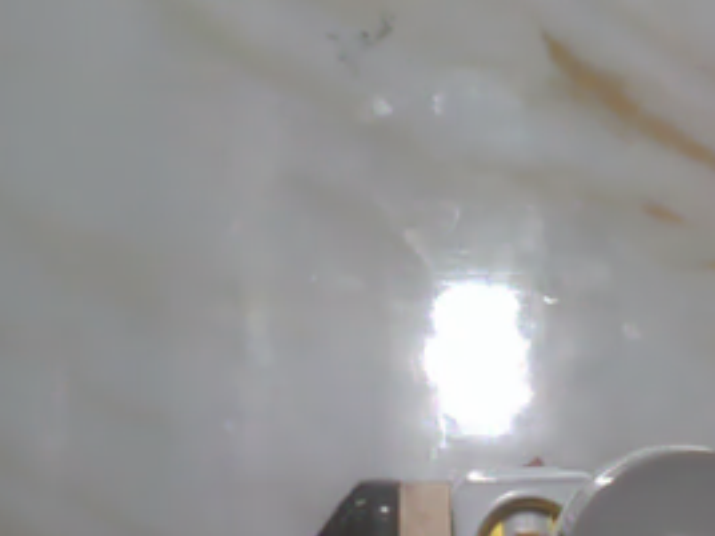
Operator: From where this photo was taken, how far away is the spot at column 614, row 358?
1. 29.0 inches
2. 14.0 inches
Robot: 2. 14.0 inches
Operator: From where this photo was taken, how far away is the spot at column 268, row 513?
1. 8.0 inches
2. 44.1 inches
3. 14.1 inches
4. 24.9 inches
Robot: 3. 14.1 inches
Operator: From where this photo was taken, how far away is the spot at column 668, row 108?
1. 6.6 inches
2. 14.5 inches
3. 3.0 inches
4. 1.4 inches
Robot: 2. 14.5 inches
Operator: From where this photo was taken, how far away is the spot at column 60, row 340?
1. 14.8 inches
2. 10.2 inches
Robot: 1. 14.8 inches
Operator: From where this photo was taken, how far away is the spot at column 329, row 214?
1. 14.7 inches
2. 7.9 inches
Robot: 1. 14.7 inches
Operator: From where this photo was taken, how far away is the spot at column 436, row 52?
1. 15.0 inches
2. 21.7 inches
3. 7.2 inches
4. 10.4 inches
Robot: 1. 15.0 inches
